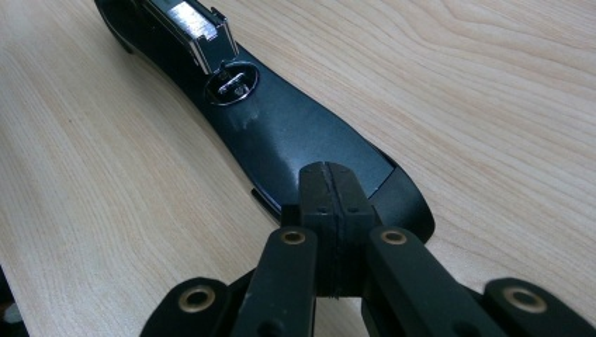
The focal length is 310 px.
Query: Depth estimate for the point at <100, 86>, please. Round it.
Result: 18 cm
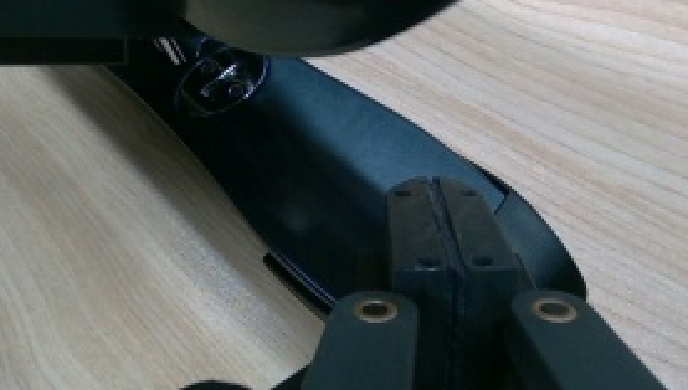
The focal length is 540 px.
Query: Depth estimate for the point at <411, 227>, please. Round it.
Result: 7 cm
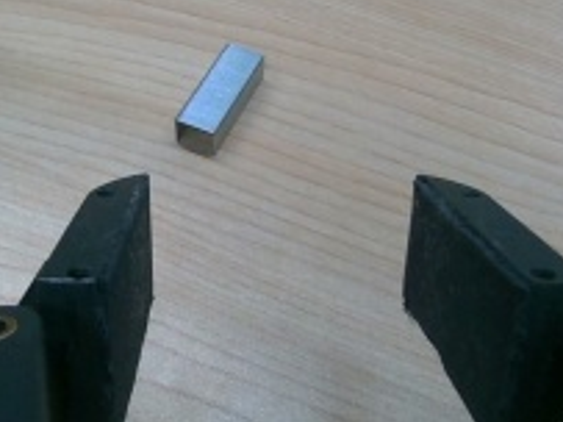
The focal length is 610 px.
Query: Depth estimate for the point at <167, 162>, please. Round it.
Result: 17 cm
